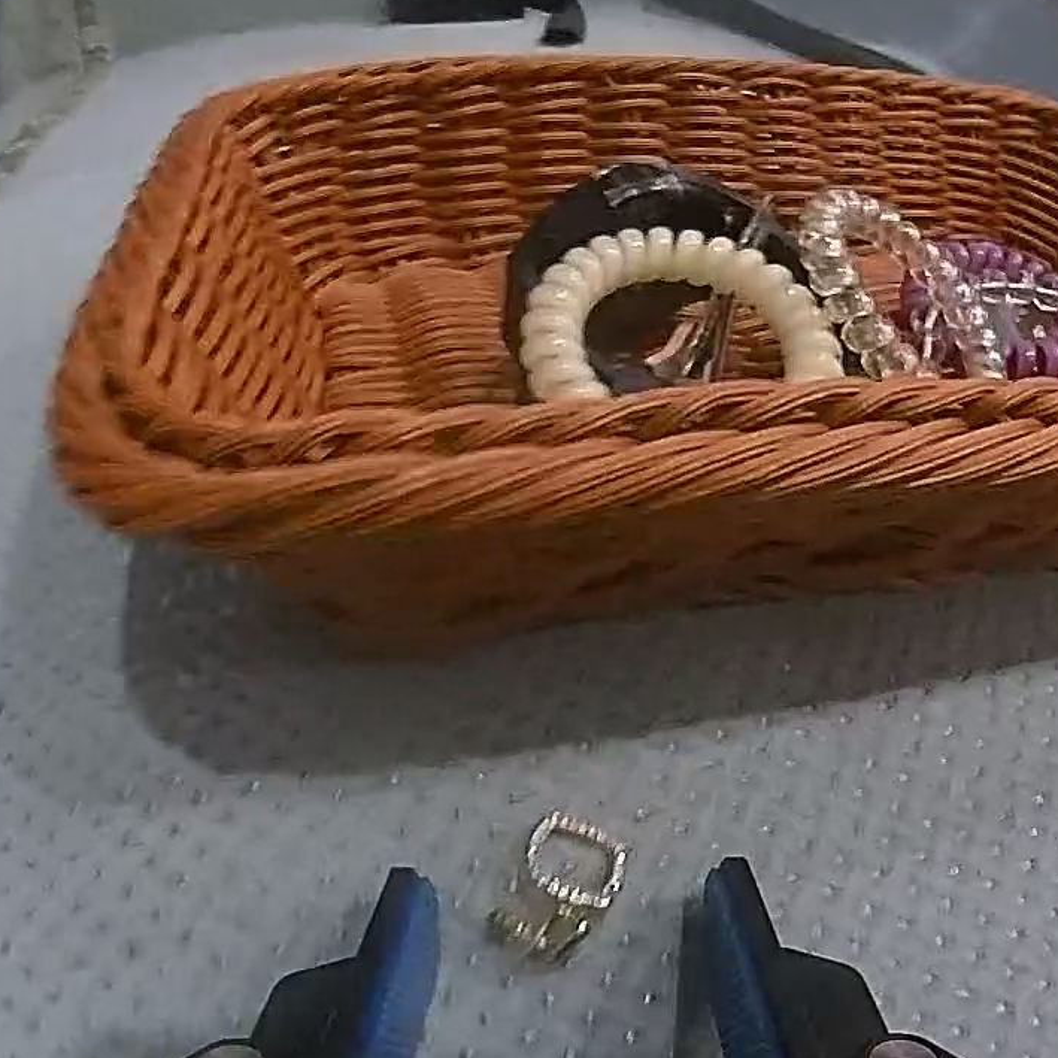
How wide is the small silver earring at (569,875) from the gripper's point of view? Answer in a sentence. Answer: I'd put it at 0.6 inches.
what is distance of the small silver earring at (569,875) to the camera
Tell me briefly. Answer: 5.1 inches or so.
